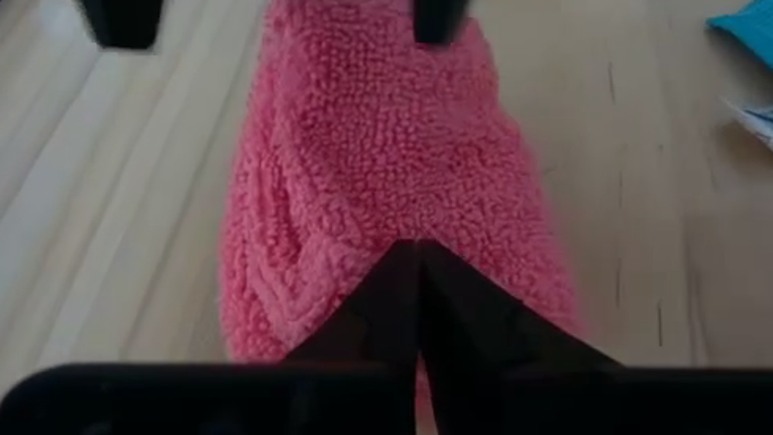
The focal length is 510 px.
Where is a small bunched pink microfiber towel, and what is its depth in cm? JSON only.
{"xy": [375, 192], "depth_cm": 11.8}
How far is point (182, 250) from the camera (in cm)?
17.7
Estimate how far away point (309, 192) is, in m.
0.12
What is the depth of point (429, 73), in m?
0.13
